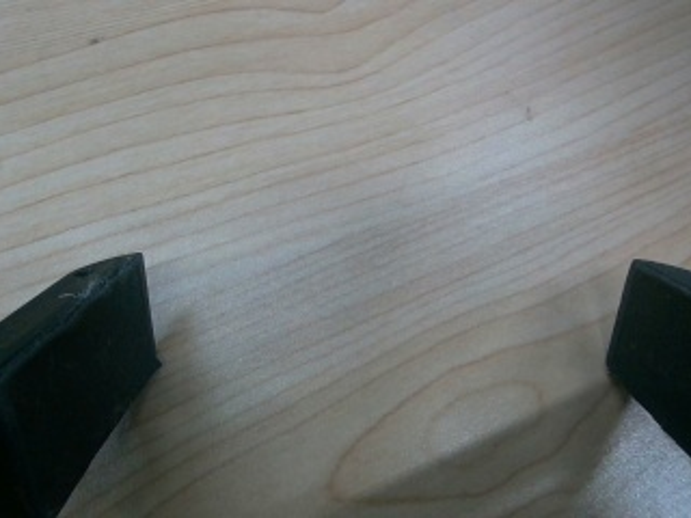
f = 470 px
Q1. Let me know the depth of pixel (586, 184). Give it in mm. Reply in plain English.
A1. 115 millimetres.

Q2. How much distance separates the camera from pixel (301, 277) in mm? Reply in plain English.
A2. 102 millimetres or so.

Q3. How far off is pixel (240, 232) from whoever took this picture in mm? Reply in plain English.
A3. 107 millimetres.

